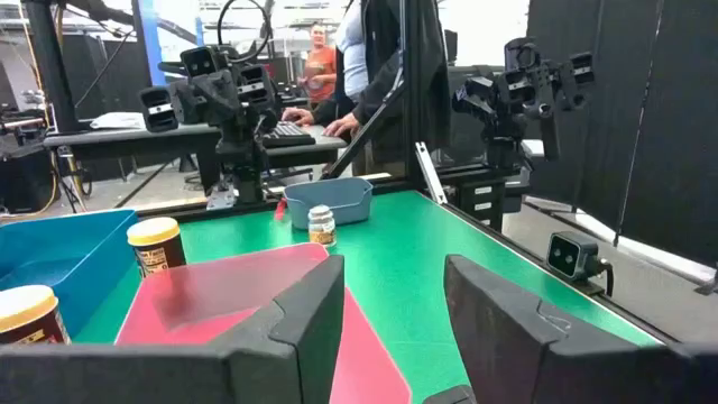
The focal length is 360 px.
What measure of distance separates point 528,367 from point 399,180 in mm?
802

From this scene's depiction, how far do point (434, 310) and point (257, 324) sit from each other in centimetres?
36.2

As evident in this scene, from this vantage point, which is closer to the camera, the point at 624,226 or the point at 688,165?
the point at 688,165

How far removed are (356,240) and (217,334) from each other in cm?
26.4

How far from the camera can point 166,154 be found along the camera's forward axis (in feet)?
3.310

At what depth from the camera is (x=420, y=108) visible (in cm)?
78.0

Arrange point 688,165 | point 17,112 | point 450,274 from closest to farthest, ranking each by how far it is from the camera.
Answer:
point 450,274 < point 688,165 < point 17,112

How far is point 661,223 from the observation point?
2.208 meters

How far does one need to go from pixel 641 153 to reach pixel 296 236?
253.2cm

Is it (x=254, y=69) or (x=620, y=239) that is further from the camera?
(x=620, y=239)

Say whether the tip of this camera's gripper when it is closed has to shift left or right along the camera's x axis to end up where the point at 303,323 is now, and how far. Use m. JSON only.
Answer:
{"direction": "left", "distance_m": 0.021}

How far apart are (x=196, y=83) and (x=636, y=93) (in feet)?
8.786

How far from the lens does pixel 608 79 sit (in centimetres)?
243.0

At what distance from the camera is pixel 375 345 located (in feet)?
0.907

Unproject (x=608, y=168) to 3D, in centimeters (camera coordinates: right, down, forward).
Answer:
(173.1, -25.7, 253.3)

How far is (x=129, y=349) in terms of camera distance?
3.5 cm

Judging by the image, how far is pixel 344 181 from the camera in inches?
28.32

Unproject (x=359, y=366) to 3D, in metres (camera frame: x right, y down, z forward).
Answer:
(-0.002, 0.144, 0.324)

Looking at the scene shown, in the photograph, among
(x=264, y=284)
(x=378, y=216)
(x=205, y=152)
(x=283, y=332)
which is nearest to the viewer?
(x=283, y=332)

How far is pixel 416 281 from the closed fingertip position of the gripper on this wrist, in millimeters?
364

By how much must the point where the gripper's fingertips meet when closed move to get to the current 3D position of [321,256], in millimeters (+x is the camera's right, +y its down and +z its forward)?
(-56, 38, 302)

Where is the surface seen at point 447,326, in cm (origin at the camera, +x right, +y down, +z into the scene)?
(8.8, 12.4, 37.5)

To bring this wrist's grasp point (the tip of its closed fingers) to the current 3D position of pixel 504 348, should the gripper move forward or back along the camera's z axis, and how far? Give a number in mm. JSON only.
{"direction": "back", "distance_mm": 40}

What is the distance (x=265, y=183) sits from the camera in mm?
850

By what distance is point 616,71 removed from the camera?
2.366 m

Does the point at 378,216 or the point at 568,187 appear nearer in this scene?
the point at 378,216

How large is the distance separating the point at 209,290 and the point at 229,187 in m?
0.484
